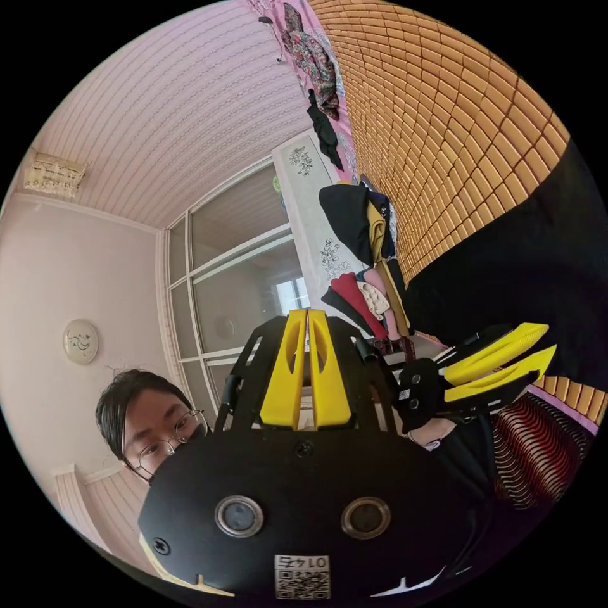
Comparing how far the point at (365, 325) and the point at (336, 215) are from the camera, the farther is the point at (365, 325).
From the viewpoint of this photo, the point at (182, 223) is 1814 mm away.
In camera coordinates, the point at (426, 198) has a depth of 268 mm.
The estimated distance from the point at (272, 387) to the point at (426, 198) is 417 mm.
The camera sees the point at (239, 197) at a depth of 1550 mm.
